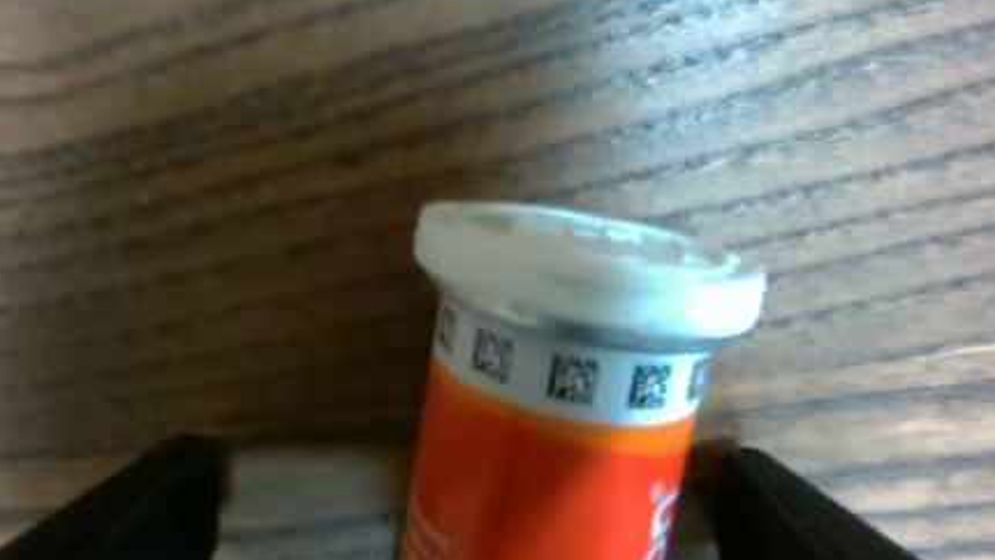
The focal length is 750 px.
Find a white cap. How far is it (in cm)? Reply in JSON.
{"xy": [579, 267], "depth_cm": 6.3}
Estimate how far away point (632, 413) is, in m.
0.07
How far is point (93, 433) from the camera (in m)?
0.10
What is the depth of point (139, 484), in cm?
8.5
